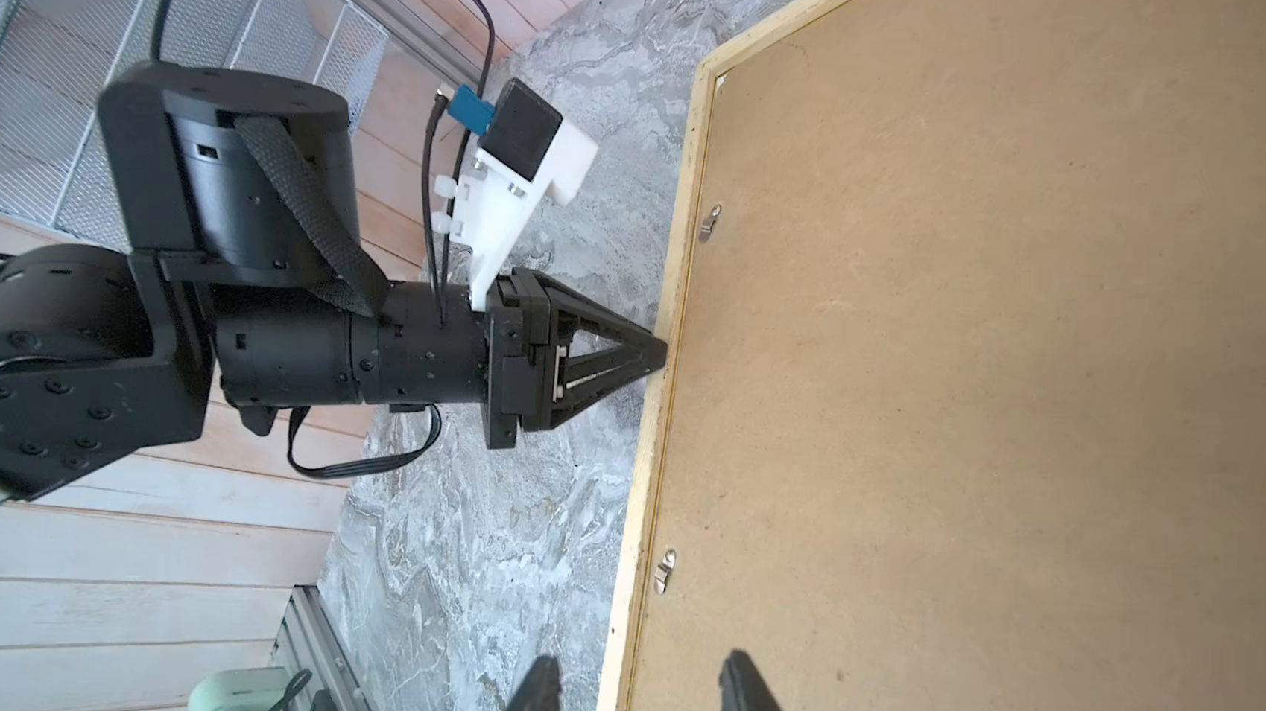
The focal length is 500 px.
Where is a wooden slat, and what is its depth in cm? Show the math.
Pixel: (54, 681)
Edge pixels: (113, 646), (116, 708)
Size in the image = √((116 − 113)² + (708 − 646)²) = 62 px
True size ≈ 7.3 cm
Depth = focal length × true size / size in the image = 500 × 7.3 / 62 = 58.9 cm
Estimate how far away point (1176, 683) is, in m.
0.145
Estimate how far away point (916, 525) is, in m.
0.196
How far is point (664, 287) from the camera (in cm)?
32.5
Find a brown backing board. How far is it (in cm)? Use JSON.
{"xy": [1013, 467], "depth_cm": 18.2}
